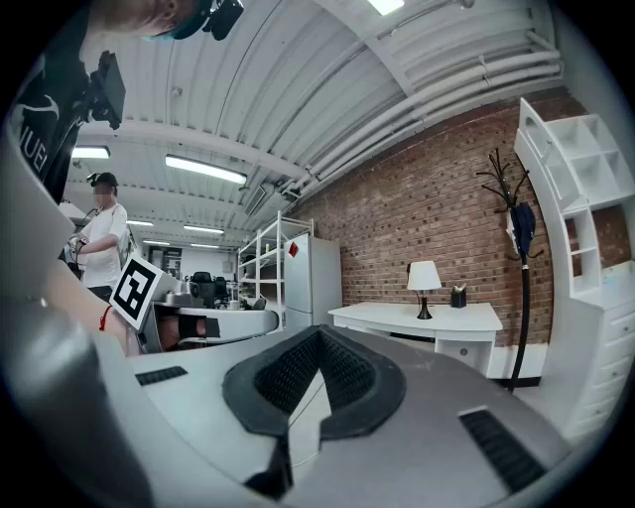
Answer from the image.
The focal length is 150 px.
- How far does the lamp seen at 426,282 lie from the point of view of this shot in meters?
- about 0.76m
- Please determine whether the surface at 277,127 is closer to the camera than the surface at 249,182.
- yes
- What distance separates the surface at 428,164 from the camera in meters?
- about 1.19m
